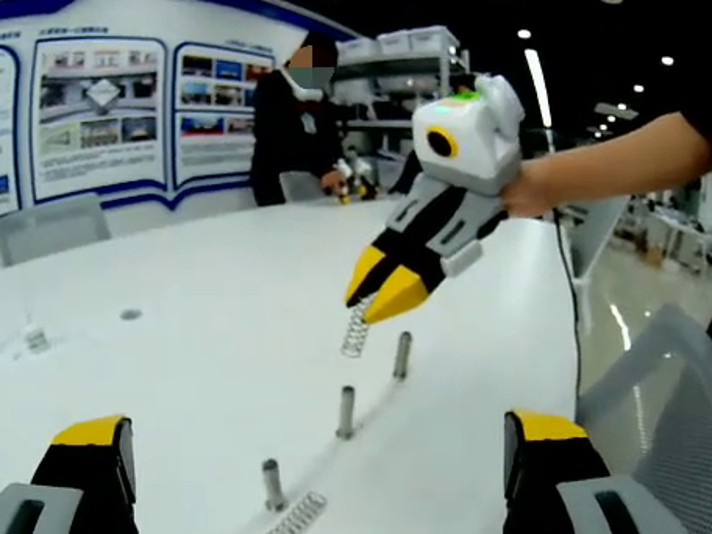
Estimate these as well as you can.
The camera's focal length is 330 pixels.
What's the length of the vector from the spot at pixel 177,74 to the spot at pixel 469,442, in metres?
2.522 metres.

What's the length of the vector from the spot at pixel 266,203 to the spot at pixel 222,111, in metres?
1.196 metres.

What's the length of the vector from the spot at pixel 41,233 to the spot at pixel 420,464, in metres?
1.136 metres.

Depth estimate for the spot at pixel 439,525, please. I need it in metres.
0.190 metres.

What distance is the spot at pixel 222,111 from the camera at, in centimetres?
218.6 centimetres.

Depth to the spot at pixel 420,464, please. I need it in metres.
0.251 metres.

